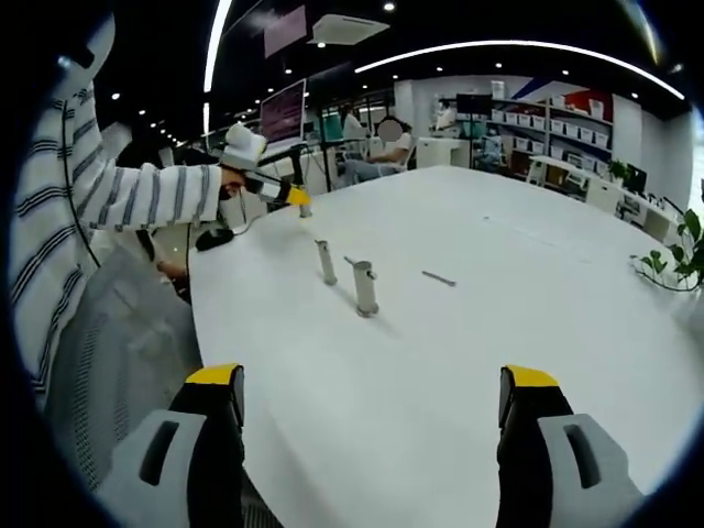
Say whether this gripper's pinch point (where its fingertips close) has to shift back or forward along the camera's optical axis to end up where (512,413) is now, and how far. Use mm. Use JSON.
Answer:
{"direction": "back", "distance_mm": 64}

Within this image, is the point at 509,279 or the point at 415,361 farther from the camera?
the point at 509,279

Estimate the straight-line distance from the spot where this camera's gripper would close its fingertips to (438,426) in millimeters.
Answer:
90

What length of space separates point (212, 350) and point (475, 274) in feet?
1.203

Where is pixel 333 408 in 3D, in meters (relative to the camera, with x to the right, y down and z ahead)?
(-0.026, 0.122, 0.172)

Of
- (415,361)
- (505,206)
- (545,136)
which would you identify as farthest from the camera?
(545,136)

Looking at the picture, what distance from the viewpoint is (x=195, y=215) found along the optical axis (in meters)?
0.298

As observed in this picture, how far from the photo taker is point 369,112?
500.8cm

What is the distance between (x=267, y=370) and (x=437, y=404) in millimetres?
166

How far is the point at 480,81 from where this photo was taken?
11.303ft

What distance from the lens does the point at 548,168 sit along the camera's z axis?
121.73 inches

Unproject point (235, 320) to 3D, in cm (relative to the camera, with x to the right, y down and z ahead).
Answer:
(-17.1, 7.2, 27.0)

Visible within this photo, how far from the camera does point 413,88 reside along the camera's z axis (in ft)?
15.136

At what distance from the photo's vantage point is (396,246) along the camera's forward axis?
392mm

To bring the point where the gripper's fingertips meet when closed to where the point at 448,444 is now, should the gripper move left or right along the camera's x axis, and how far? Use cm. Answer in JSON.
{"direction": "right", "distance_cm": 6.1}

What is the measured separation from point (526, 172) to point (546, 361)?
5128 mm

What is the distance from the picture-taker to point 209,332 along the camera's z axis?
25.1 cm

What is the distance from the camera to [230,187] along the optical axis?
333mm

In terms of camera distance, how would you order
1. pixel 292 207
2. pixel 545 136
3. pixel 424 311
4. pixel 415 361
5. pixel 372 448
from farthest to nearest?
1. pixel 545 136
2. pixel 292 207
3. pixel 424 311
4. pixel 415 361
5. pixel 372 448

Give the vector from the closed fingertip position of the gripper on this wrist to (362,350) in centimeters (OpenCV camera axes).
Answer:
(-0.6, 2.3, 9.9)

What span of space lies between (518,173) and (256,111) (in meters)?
5.980

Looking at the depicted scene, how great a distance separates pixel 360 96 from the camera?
4769mm

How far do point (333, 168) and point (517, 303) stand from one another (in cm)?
224.9

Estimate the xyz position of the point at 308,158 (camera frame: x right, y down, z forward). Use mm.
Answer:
(-508, -980, 1918)

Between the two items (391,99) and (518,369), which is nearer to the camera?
(518,369)

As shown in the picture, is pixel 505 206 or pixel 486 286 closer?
pixel 486 286

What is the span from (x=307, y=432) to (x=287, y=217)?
0.521 m
